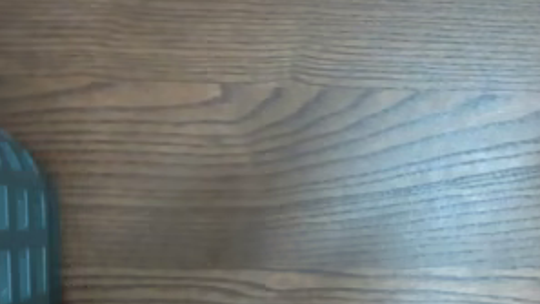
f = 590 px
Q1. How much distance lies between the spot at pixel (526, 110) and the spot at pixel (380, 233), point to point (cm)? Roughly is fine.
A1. About 13 cm, straight-line.

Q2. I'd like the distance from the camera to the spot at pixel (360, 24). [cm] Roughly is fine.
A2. It's roughly 41 cm from the lens.

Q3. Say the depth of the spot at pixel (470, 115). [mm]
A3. Estimated at 390 mm.

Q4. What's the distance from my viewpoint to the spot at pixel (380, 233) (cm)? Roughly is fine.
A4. 39 cm or so.

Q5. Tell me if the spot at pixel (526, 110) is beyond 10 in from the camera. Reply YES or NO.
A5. YES

